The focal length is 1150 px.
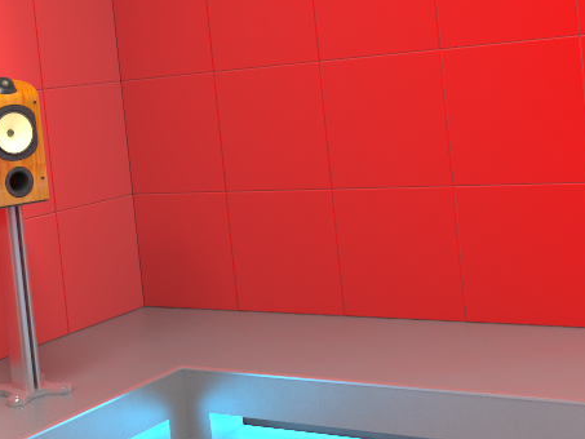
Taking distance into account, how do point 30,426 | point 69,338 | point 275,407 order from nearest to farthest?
1. point 30,426
2. point 275,407
3. point 69,338

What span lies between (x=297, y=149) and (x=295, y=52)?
0.38 meters

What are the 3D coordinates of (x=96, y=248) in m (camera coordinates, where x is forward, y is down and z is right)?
(4.80, 0.12, -0.83)

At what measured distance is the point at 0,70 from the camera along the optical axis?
4319mm

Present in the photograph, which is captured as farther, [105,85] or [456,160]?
[105,85]

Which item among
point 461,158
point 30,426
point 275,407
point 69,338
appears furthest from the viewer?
point 69,338

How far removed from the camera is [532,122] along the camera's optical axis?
4.04 m

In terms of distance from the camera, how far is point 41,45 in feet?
14.8

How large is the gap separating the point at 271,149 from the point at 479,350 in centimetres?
121

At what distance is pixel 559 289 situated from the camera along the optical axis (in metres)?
4.10

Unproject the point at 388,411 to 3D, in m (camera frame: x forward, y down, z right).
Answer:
(3.61, 0.58, 0.29)

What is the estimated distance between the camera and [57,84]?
4.60 meters

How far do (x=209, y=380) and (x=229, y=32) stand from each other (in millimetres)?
1465

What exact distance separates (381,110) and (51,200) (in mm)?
1369

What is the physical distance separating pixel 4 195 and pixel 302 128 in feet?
4.41

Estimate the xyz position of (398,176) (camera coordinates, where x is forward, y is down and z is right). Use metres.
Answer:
(4.34, -0.16, 0.39)

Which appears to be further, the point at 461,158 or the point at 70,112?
the point at 70,112

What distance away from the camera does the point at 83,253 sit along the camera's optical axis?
4.73 meters

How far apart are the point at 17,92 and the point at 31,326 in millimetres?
770

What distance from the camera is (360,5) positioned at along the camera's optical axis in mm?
4297

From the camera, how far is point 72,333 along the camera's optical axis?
4663mm

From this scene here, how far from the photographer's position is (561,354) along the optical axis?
3780 millimetres

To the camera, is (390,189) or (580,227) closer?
(580,227)
